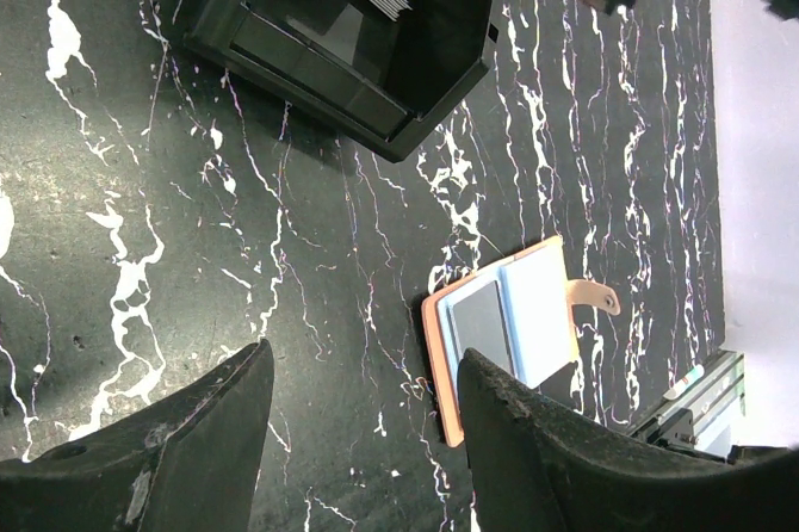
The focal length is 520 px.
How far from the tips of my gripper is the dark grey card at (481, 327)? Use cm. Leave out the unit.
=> 21.4
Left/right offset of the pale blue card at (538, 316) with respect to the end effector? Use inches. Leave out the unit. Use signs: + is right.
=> 5.1
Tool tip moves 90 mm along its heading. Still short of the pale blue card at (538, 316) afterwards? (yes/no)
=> Yes
